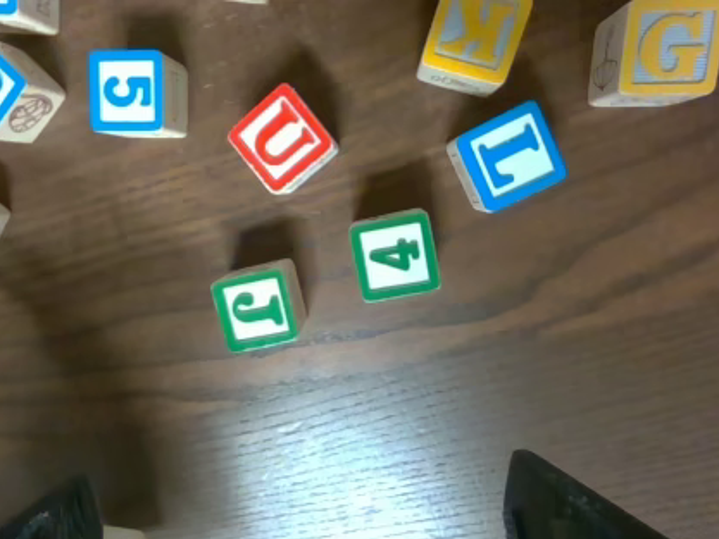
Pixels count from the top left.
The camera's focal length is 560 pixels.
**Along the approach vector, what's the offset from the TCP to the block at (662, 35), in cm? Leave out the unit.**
13.2

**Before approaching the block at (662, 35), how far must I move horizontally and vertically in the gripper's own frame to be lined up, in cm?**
right by 12.3, then up by 7.7

